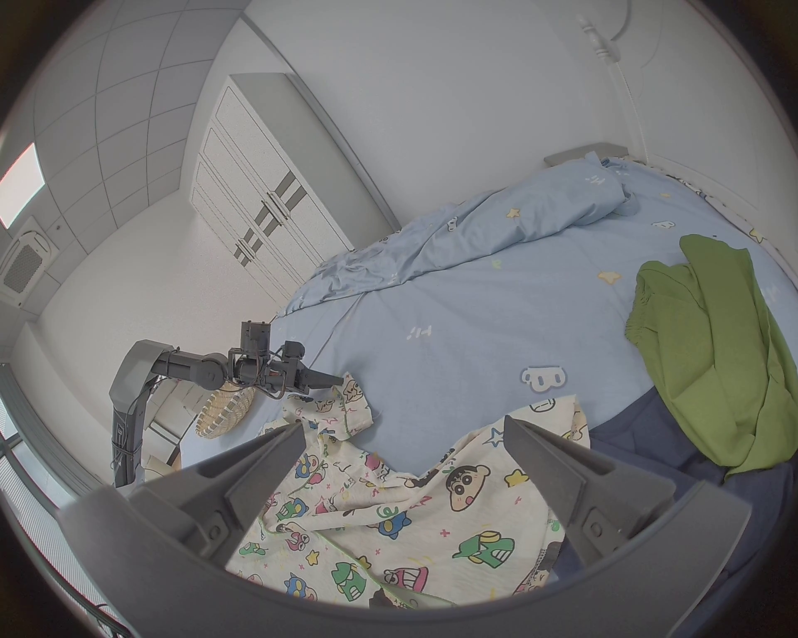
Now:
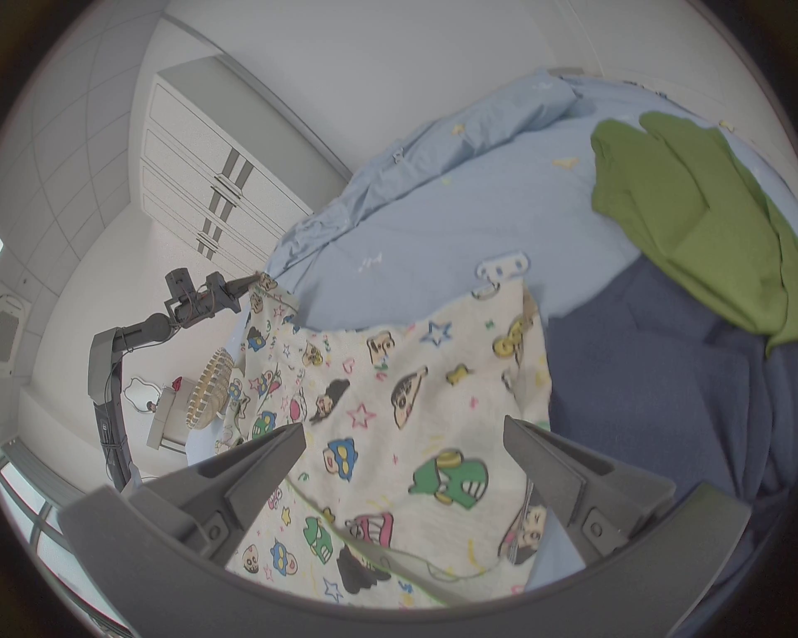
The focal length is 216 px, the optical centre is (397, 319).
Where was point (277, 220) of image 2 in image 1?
[317, 248]
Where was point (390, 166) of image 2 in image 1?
[444, 234]
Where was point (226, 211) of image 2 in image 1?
[270, 227]
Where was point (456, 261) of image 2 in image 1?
[505, 361]
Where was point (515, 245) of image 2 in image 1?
[558, 359]
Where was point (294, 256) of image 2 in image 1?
[333, 292]
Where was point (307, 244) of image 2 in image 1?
[348, 285]
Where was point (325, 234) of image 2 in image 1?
[369, 281]
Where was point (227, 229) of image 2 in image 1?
[268, 244]
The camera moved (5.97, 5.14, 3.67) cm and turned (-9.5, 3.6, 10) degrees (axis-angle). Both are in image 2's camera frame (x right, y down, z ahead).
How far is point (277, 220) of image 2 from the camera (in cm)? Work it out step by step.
Match in image 1: (317, 248)
Lens distortion: too large to triangulate
Estimated depth ≈ 127.5 cm
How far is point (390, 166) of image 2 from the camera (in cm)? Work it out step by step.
Match in image 1: (444, 234)
Lens distortion: too large to triangulate
Estimated depth ≈ 48.5 cm
